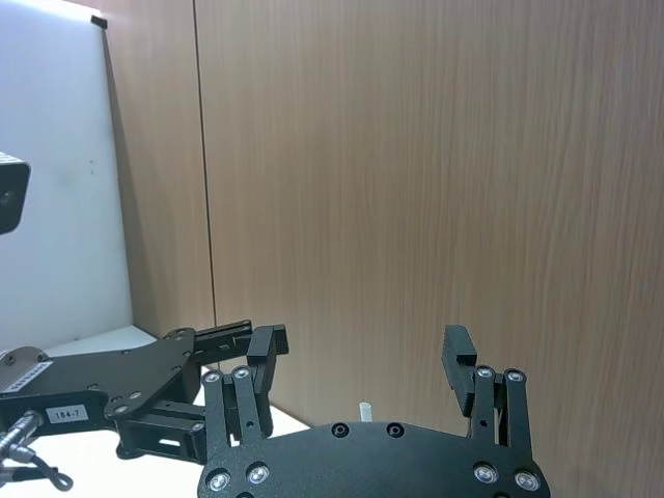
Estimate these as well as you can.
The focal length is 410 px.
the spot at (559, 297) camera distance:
34.1 cm
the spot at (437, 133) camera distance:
38.9 cm
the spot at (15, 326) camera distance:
78.2 cm
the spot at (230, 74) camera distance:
57.3 cm
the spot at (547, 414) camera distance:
36.5 cm
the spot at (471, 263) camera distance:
38.9 cm
